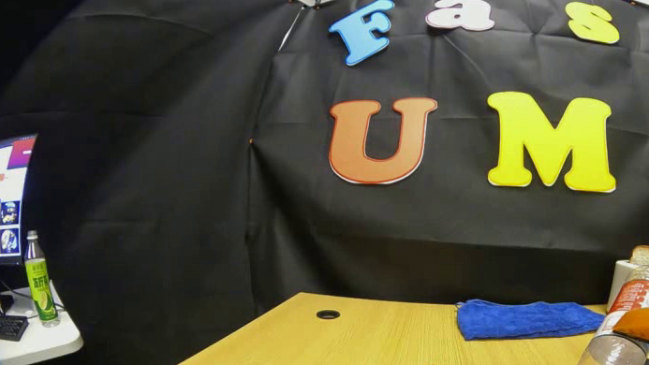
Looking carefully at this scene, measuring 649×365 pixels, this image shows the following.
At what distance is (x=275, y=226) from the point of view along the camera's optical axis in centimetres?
83.3

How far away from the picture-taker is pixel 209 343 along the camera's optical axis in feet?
2.111

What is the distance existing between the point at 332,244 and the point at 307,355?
1.271ft

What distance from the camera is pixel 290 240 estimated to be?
81.8 cm

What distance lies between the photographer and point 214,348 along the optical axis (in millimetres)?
378

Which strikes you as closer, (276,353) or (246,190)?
(276,353)

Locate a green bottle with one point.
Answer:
(39, 279)

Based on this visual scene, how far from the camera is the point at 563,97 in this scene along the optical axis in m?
0.563

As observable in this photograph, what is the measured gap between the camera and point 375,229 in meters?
0.696

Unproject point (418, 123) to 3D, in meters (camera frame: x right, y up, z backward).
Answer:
(0.233, 0.184, -0.744)

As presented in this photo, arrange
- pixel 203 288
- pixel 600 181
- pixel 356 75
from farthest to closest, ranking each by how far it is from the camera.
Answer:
pixel 356 75, pixel 203 288, pixel 600 181

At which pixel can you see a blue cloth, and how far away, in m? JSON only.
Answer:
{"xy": [527, 318], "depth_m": 0.410}

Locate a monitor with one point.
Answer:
(0,199)

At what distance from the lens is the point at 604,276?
429 mm

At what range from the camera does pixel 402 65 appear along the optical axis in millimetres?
827

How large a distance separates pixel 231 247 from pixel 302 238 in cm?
19.8

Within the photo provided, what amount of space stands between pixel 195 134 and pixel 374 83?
0.524 metres

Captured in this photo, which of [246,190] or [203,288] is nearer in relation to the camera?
[203,288]

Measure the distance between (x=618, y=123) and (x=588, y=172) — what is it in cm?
20.7

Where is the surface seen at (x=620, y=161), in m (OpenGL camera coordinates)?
(0.690, 0.115, -0.456)
